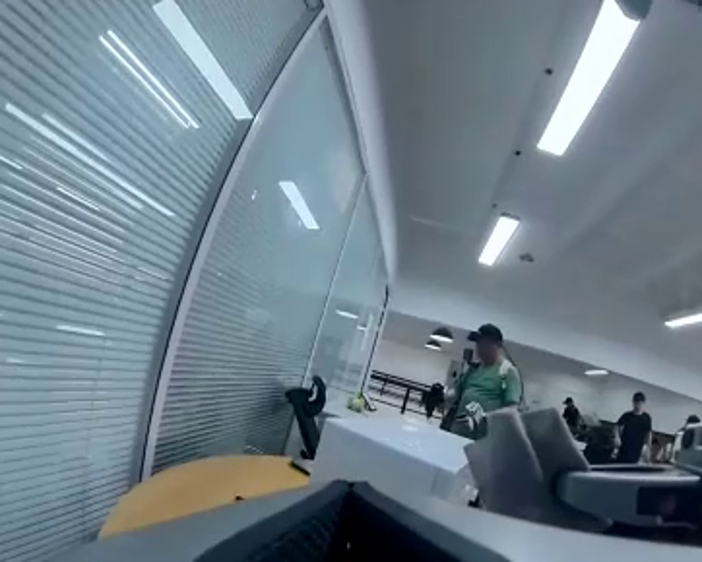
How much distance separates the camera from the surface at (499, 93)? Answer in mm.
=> 2027 millimeters.
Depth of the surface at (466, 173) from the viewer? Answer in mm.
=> 2929 millimeters.
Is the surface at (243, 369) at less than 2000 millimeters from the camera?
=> Yes.
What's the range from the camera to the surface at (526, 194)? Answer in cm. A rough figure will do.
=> 297 centimeters.
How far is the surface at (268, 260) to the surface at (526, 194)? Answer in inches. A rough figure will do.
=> 120 inches.
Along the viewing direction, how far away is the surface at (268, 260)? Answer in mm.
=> 1074 millimeters.
